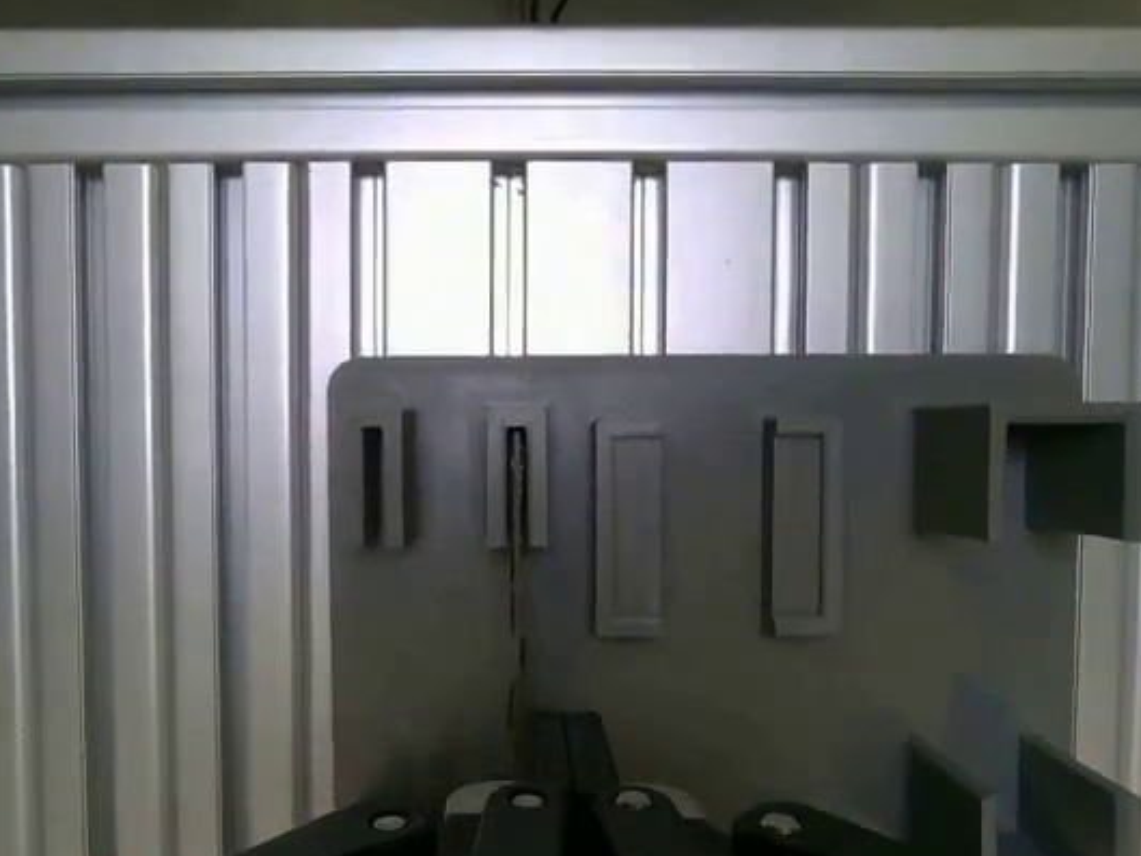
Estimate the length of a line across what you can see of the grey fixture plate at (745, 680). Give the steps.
True span ≈ 20.7 cm
Opposite edges: (333, 595), (1073, 595)
Span in pixels = 1073 − 333 = 740 px
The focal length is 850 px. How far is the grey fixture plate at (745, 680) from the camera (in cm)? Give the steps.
Depth = focal length × true span / span in pixels = 850 × 20.7 / 740 = 23.8 cm
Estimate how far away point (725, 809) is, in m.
0.237
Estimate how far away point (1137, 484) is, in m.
0.195
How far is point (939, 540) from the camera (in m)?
0.234
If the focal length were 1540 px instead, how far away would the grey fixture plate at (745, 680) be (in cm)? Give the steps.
Depth = focal length × true span / span in pixels = 1540 × 20.7 / 740 = 43.1 cm
